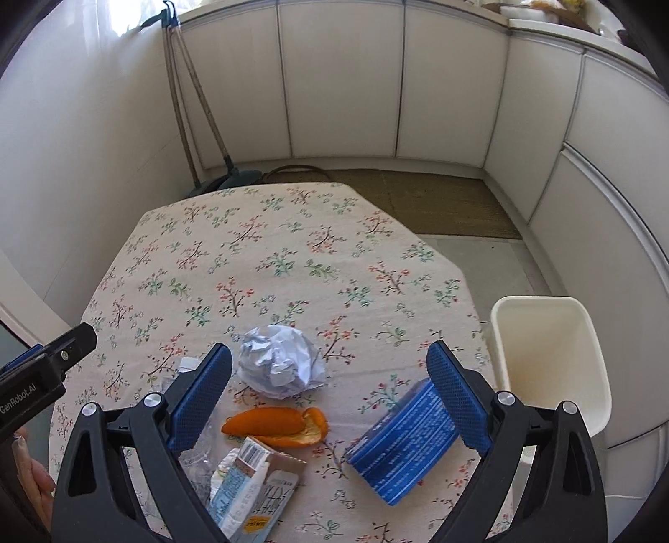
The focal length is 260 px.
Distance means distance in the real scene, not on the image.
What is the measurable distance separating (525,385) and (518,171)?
0.713m

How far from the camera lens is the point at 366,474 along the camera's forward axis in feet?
0.517

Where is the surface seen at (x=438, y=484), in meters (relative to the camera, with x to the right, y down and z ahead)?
(0.105, 0.199, 0.169)

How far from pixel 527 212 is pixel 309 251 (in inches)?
30.90

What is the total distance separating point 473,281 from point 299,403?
610 millimetres

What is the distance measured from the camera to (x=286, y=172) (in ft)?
3.287

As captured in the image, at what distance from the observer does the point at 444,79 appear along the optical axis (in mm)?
645

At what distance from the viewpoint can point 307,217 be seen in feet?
1.318

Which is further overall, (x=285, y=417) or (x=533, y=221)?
(x=533, y=221)

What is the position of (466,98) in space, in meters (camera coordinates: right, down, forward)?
(0.511, -0.664, 0.691)

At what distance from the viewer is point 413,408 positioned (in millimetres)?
189

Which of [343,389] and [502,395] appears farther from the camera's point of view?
[343,389]

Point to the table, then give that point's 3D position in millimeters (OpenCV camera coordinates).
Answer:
[268,251], at (-87, -36, 356)

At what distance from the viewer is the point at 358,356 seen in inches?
10.38

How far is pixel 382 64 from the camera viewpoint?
2.083 ft

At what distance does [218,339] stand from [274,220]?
0.206 meters

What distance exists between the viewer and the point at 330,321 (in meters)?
0.292

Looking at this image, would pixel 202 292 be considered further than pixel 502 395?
Yes
